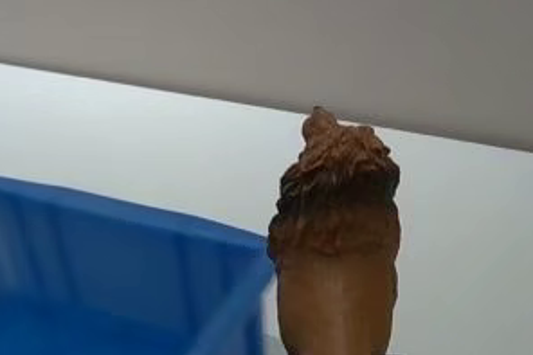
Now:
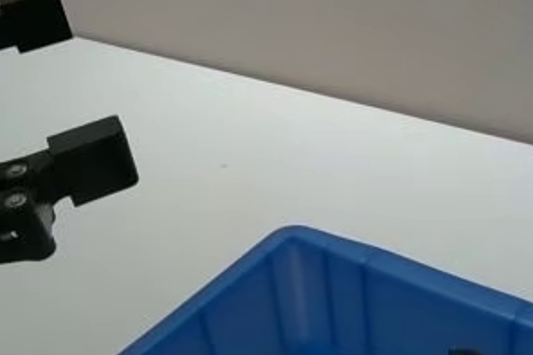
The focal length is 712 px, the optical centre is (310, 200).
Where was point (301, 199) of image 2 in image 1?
[17, 167]
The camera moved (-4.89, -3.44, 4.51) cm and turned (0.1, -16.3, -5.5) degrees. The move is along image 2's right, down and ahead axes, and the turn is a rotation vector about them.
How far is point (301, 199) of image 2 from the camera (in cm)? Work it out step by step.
Match in image 1: (17, 167)
Lens distortion: small
With the camera's turn undone = (17, 167) rotated by (-0.1, 16.3, 5.5) degrees = (238, 154)
Shift in x = 238 − 301 = -63 px
Pixels from centre = 238 − 310 = -72 px
Depth = (focal length × move right − pixels from centre × move ahead) ÷ shift = (712 × (-4.89) − (-72) × 4.51) ÷ (-63) = (-3481.68 − (-324.72)) ÷ (-63) = -3156.96 ÷ (-63) = 50.1 cm
